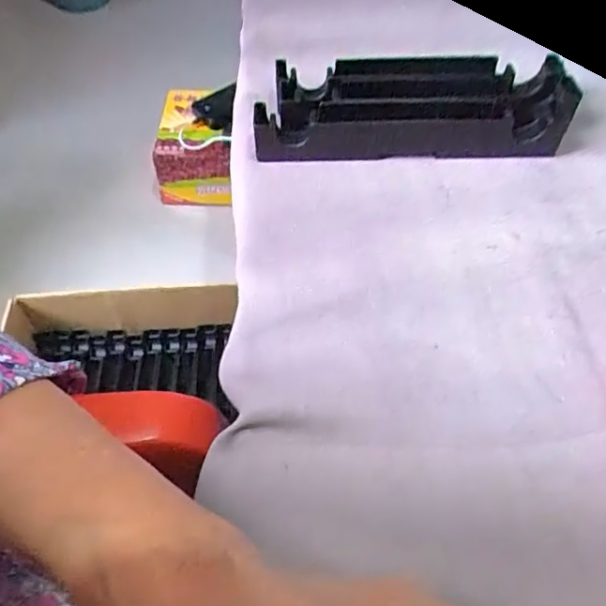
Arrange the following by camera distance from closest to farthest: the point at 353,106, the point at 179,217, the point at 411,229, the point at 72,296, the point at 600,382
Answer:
the point at 600,382 → the point at 411,229 → the point at 353,106 → the point at 72,296 → the point at 179,217

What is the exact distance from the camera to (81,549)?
0.172m

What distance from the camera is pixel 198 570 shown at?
0.172m

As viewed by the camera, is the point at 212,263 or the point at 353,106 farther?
the point at 212,263

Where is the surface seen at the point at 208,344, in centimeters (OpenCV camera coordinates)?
(-12.8, 5.6, 78.2)

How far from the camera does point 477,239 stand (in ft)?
1.115

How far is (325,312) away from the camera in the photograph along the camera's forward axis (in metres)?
0.302

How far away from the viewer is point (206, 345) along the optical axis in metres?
0.783

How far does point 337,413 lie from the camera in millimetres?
260

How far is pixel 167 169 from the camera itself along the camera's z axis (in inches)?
42.33

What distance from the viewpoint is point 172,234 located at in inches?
47.40

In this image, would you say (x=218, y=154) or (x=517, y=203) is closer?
(x=517, y=203)

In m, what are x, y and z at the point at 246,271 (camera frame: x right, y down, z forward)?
(-0.032, -0.018, 0.326)

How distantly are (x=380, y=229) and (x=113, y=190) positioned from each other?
1069mm

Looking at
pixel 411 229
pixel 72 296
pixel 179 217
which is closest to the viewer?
pixel 411 229

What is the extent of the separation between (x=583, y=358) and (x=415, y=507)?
0.121 meters

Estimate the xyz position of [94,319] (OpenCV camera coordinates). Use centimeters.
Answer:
(-28.7, 2.3, 79.4)

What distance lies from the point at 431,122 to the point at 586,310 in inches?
5.99

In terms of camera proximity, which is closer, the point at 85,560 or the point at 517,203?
the point at 85,560

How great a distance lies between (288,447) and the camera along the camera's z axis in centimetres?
25.4

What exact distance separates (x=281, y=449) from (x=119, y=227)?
117.3 cm

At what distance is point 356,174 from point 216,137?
72.2 cm

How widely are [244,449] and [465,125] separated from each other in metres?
0.251
